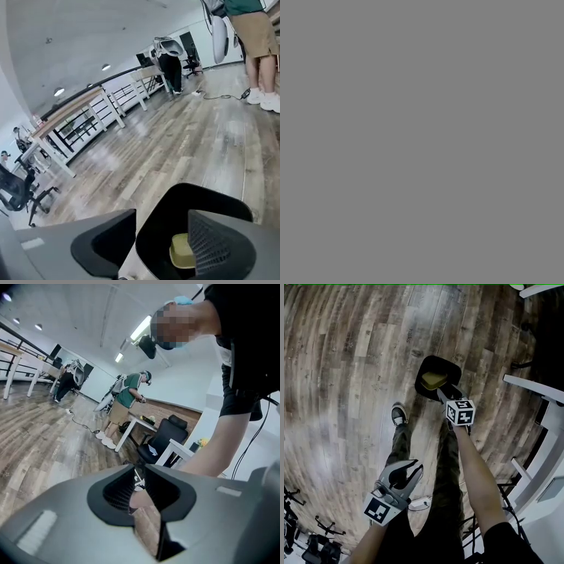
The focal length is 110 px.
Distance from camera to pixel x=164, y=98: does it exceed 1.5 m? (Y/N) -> Y
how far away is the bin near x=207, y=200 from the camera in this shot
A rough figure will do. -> 0.2 m
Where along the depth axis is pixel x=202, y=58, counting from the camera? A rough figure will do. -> 3.9 m
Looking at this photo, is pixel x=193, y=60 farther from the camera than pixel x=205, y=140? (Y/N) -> Y
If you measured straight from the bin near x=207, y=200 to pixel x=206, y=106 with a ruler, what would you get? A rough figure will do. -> 1.3 m
